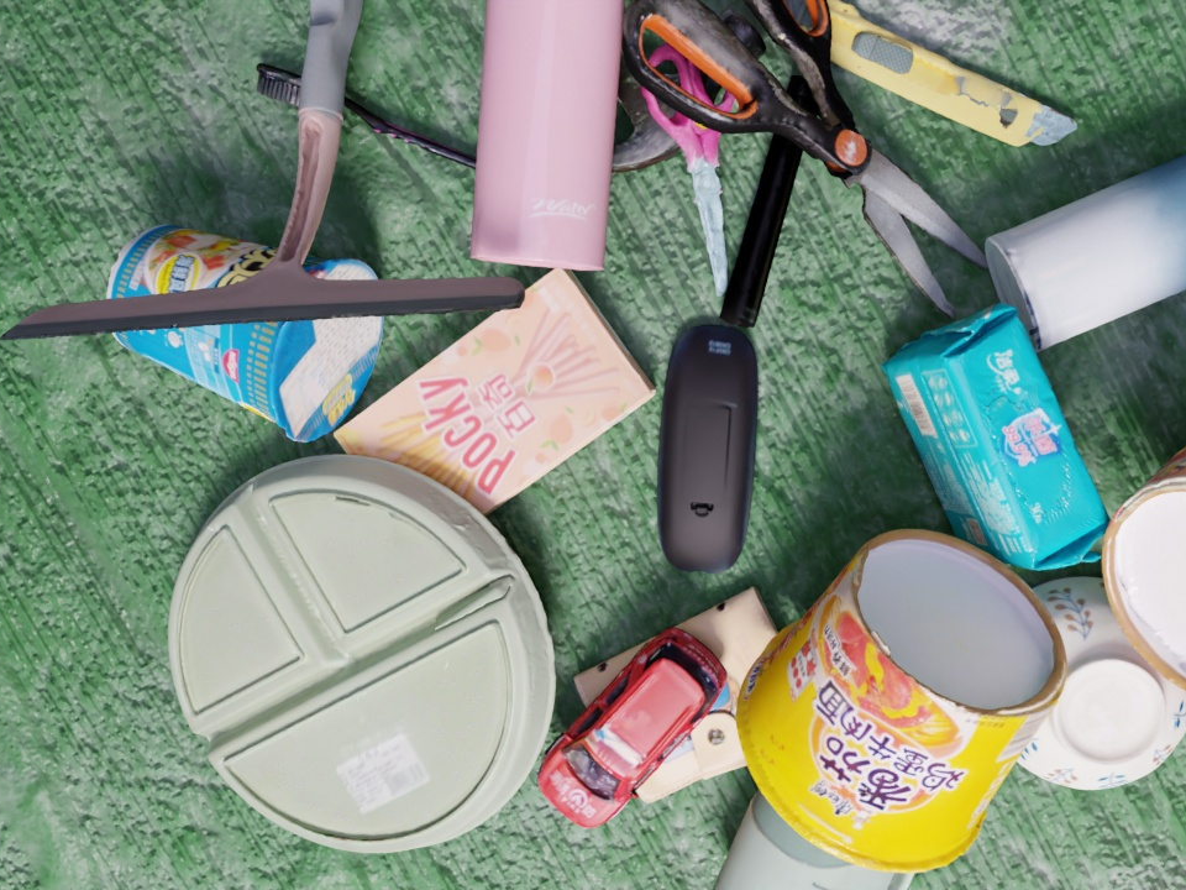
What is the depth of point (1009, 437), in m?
0.538
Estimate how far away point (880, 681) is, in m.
0.487
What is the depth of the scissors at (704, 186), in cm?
57.8
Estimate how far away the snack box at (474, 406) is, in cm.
61.4
